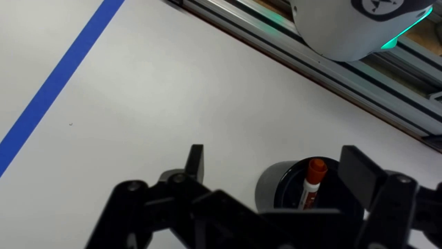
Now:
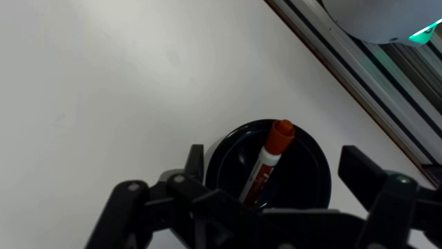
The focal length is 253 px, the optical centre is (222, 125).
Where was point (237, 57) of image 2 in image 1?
[253, 104]
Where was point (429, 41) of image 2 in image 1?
[400, 43]
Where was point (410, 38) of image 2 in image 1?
[382, 47]
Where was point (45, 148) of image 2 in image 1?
hidden
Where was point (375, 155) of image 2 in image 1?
[383, 143]
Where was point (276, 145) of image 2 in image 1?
[315, 177]
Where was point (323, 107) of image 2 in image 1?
[331, 119]
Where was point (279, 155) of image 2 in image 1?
[318, 183]
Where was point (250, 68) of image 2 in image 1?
[265, 109]
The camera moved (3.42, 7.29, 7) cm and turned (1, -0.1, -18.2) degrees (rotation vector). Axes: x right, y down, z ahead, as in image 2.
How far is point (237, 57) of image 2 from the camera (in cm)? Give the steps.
Same point in image 1: (253, 104)
Lens distortion: small
With the camera's turn undone = (253, 104) rotated by (-1, 0.1, 18.2) degrees = (258, 119)
Disparity in y = 119 - 57 = 62 px
Pixels from centre = 119 - 125 = -6 px
Depth = (focal length * move down - pixels from centre * move ahead) / disparity = (253 * 7.29 - (-6) * 7) / 62 = (1844.37 - (-42)) / 62 = 1886.37 / 62 = 30.4 cm
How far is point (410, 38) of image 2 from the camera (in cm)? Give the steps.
Same point in image 1: (382, 47)
Lens distortion: small
With the camera's turn undone = (382, 47) rotated by (-1, 0.1, 18.2) degrees = (398, 105)
Disparity in y = 105 - 38 = 67 px
Pixels from centre = 105 - 125 = -20 px
Depth = (focal length * move down - pixels from centre * move ahead) / disparity = (253 * 7.29 - (-20) * 7) / 67 = (1844.37 - (-140)) / 67 = 1984.37 / 67 = 29.6 cm
